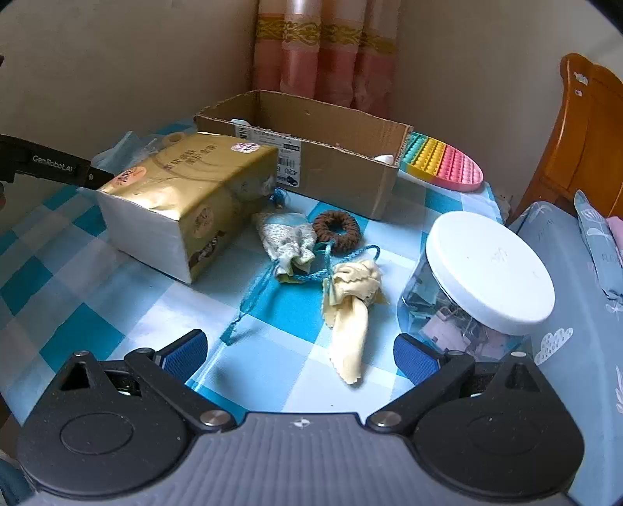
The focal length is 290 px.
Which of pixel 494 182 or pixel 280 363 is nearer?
pixel 280 363

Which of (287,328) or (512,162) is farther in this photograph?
(512,162)

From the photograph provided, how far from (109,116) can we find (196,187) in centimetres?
30.5

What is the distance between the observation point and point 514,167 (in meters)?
0.884

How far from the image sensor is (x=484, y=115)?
2.701 ft

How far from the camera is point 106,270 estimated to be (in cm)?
19.9

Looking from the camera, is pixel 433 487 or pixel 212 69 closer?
pixel 433 487

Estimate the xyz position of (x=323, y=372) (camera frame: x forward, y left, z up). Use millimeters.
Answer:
(166, -13, -63)

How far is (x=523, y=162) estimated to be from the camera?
852mm

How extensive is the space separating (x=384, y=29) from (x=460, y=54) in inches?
12.29

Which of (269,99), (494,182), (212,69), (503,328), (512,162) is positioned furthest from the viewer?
(494,182)

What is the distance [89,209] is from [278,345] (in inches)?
10.30

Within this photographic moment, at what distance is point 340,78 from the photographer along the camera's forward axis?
1.823 ft

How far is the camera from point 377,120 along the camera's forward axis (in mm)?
329

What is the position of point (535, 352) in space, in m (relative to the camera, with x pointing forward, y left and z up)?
(0.518, -0.573, -0.210)

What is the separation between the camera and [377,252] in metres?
0.243

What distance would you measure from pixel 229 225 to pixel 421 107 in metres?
1.042

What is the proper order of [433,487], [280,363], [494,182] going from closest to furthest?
1. [433,487]
2. [280,363]
3. [494,182]

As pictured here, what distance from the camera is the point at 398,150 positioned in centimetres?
34.1

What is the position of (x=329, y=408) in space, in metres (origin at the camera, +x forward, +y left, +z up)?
(0.150, -0.015, -0.080)

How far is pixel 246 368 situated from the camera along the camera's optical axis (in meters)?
0.162

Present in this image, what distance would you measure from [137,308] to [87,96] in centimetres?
32.9

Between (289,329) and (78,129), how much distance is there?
0.389 meters
